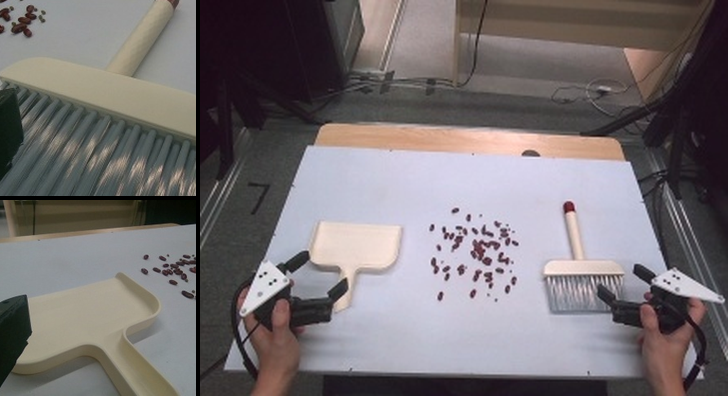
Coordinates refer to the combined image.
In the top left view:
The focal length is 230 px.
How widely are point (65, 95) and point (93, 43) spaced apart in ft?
0.303

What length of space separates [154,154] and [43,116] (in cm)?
7.2

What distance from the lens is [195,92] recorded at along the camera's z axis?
0.166 m

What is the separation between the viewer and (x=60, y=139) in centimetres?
12.6

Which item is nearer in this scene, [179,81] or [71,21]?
[179,81]

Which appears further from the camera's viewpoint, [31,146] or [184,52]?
[184,52]

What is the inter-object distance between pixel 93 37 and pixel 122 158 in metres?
0.158

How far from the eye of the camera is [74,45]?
230mm

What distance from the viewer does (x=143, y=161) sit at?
0.333 ft

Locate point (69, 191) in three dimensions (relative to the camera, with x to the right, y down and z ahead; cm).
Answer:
(-1.2, 4.1, 10.2)

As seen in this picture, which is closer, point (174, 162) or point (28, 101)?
point (174, 162)

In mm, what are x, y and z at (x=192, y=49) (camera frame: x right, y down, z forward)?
(85, -44, 200)

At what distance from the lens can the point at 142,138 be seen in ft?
0.386

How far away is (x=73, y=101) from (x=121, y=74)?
4.7 centimetres

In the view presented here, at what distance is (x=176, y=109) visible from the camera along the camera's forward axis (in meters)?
0.133

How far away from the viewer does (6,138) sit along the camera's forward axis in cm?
7.9

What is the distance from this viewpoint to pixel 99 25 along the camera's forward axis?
0.817ft
